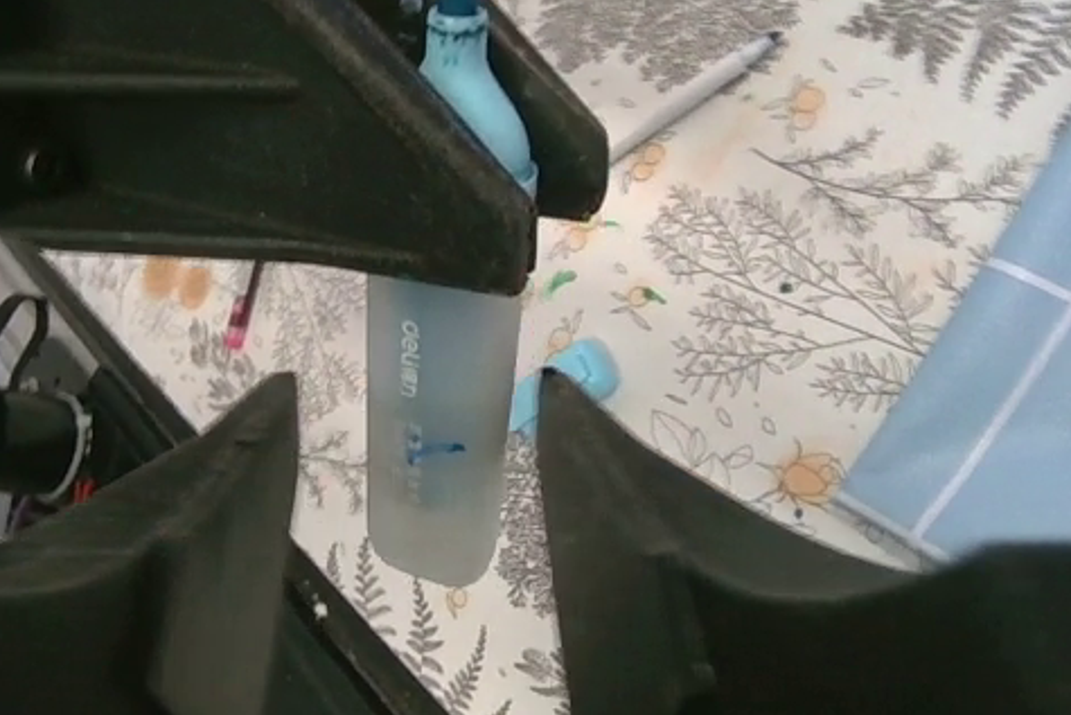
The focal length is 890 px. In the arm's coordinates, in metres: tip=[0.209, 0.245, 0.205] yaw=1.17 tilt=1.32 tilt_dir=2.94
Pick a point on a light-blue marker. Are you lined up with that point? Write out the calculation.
Light-blue marker: at (440, 431)
Spot straight below the gripper: (418, 392)
Gap right in the picture ~ 0.009 m
Gap up in the picture ~ -0.009 m
Picture right, in the arm's axes = (cos(yaw), sin(yaw)) = (cos(1.17), sin(1.17)) = (0.390, 0.921)
Picture up, in the arm's axes = (-sin(yaw), cos(yaw)) = (-0.921, 0.390)
Move = gap right * picture right + gap up * picture up = 0.009 * (0.390, 0.921) + (-0.009) * (-0.921, 0.390) = (0.012, 0.005) m
Goal = tip + move = (0.209, 0.245) + (0.012, 0.005) = (0.221, 0.250) m
Distance to move = sqrt(0.012**2 + 0.005**2) = 0.013 m
Lined up (within 0.02 m)? 0.013 < 0.02, so yes
